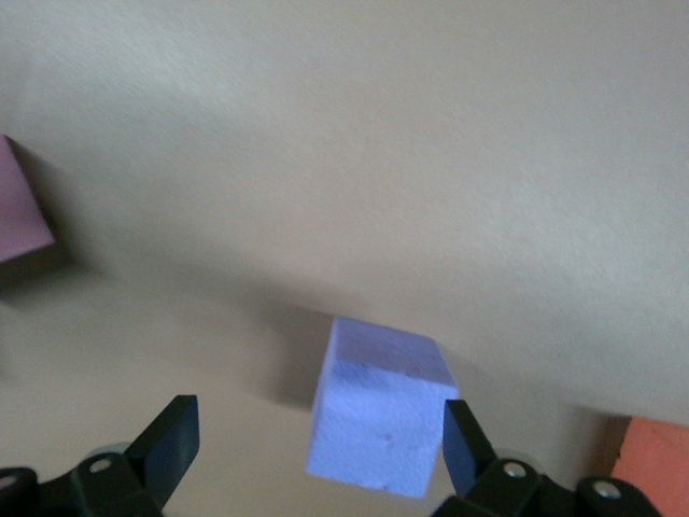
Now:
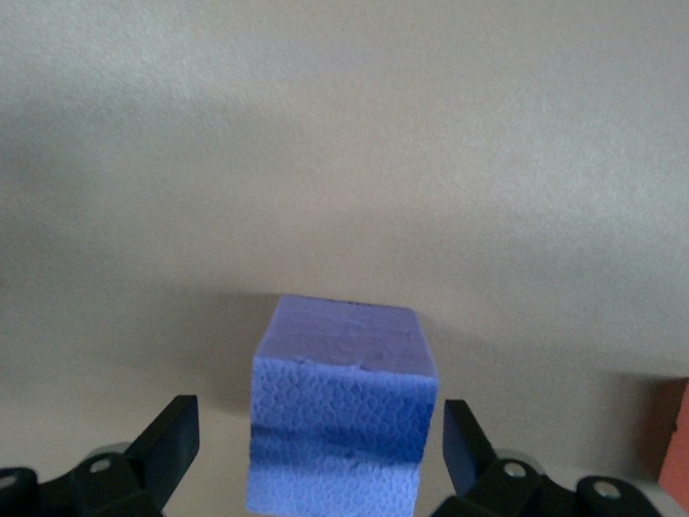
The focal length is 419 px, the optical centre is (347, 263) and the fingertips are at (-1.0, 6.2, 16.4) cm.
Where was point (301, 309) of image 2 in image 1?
[353, 328]
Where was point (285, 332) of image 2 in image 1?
[347, 343]
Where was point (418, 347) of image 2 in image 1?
[441, 366]
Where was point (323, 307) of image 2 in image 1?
[369, 329]
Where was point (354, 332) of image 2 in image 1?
[395, 349]
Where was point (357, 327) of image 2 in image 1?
[396, 347]
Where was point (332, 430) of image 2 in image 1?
[380, 417]
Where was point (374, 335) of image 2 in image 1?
[409, 354]
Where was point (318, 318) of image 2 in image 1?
[367, 336]
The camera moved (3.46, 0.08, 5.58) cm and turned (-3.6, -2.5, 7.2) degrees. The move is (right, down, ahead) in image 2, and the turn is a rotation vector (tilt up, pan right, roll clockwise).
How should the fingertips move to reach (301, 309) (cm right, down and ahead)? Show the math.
In image 1: (353, 328)
Lens distortion: small
Without the rotation = (353, 328) rotated by (3.6, 2.5, -7.2) degrees = (378, 299)
Disparity in x = 378 - 301 = 77 px
Pixels from centre = 378 - 347 = 31 px
Depth = (focal length * move right - pixels from centre * move ahead) / disparity = (419 * 3.46 - 31 * 5.58) / 77 = (1449.74 - 172.98) / 77 = 1276.76 / 77 = 16.6 cm
Right of the camera = (x - centre x) * depth / focal length = (301 - 347) * 16.6 / 419 = -1.8 cm
Down from the camera = (y - centre y) * depth / focal length = (309 - 263) * 16.6 / 419 = 1.8 cm
From the fingertips = (right, down, depth) - fingertips = (-1.8, 1.8, 16.6) - (-1.0, 6.2, 16.4) = (-0.8, -4.4, 0.2) cm
Between the fingers? no
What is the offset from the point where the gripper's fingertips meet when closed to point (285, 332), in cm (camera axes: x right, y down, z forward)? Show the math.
In image 1: (347, 343)
Lens distortion: small
Without the rotation = (347, 343) rotated by (3.6, 2.5, -7.2) degrees = (373, 314)
Disparity in x = 373 - 285 = 88 px
Pixels from centre = 373 - 347 = 26 px
Depth = (focal length * move right - pixels from centre * move ahead) / disparity = (419 * 3.46 - 26 * 5.58) / 88 = (1449.74 - 145.08) / 88 = 1304.66 / 88 = 14.8 cm
Right of the camera = (x - centre x) * depth / focal length = (285 - 347) * 14.8 / 419 = -2.2 cm
Down from the camera = (y - centre y) * depth / focal length = (332 - 263) * 14.8 / 419 = 2.4 cm
From the fingertips = (right, down, depth) - fingertips = (-2.2, 2.4, 14.8) - (-1.0, 6.2, 16.4) = (-1.2, -3.8, -1.6) cm
Between the fingers? no
